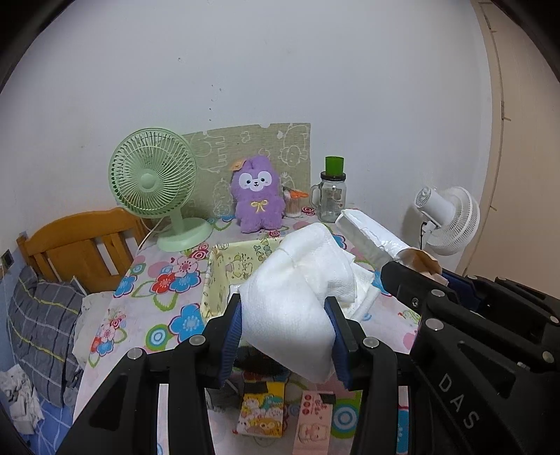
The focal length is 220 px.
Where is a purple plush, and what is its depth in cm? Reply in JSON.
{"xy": [255, 183], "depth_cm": 57.6}
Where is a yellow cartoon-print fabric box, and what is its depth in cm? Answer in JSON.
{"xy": [232, 263], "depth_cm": 37.5}
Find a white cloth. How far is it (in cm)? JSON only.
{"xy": [286, 323], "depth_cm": 9.7}
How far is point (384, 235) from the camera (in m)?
0.126
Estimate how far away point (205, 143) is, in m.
0.575
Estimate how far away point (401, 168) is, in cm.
72.5
